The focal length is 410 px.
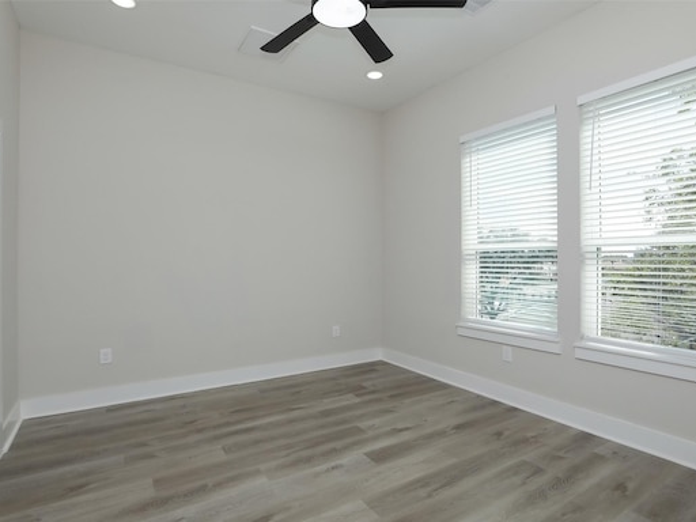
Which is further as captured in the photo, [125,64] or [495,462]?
[125,64]

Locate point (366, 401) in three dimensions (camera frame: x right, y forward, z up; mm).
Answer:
(165, 3574, -1226)

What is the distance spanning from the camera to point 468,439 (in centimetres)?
278

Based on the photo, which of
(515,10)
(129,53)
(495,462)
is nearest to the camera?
(495,462)

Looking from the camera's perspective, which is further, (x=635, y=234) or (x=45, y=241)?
(x=45, y=241)

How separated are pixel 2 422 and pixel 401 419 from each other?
266 centimetres

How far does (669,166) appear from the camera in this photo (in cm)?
249

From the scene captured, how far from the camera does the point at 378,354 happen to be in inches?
200

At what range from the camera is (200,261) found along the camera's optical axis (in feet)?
13.1

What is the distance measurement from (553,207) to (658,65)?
1105 millimetres

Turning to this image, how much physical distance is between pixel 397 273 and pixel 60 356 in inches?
130

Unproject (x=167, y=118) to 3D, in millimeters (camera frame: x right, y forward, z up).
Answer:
(-1649, 3873, 1305)

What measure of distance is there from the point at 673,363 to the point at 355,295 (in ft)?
10.3

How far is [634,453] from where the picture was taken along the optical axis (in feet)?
8.25

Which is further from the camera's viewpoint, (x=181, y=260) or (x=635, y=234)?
(x=181, y=260)

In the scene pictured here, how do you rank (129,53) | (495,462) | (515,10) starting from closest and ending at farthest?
(495,462), (515,10), (129,53)

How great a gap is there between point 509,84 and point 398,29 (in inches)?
42.0

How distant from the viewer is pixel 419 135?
4.54 meters

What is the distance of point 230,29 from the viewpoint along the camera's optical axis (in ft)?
10.8

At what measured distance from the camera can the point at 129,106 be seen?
146 inches

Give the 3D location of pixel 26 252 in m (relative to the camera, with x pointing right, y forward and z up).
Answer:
(-2.50, 3.33, 0.07)

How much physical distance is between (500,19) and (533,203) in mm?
1430

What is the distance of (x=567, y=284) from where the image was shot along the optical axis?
3.03 m
